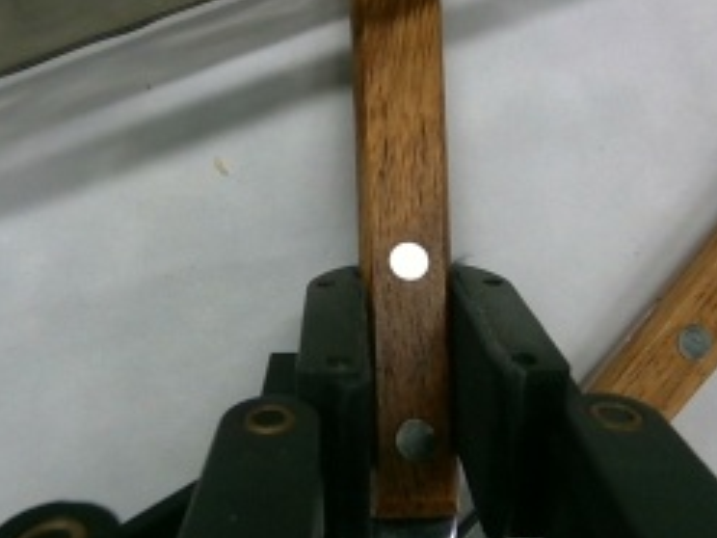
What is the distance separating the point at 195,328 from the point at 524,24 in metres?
0.086

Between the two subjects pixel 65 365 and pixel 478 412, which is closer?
pixel 478 412

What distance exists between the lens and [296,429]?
0.066 m

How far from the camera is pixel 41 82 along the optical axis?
0.114 m

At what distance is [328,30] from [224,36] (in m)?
0.020

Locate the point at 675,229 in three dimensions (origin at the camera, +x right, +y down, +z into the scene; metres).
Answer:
(0.060, -0.007, 0.120)

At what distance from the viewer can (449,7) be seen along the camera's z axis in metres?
0.122

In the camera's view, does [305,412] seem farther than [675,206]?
No

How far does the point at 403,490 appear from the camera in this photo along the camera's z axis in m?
0.085

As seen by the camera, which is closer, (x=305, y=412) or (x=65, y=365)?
(x=305, y=412)

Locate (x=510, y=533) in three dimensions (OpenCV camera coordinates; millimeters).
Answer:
(18, 31, 74)

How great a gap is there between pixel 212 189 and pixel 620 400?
0.251 feet

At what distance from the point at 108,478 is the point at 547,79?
108 millimetres

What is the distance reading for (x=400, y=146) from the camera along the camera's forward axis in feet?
0.287

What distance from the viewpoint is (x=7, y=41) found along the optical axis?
0.336ft

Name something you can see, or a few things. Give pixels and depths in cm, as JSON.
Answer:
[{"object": "wooden utensil handle", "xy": [400, 201], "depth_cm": 8.7}]

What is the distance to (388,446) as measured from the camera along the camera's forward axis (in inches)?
3.36

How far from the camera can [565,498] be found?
2.67 inches
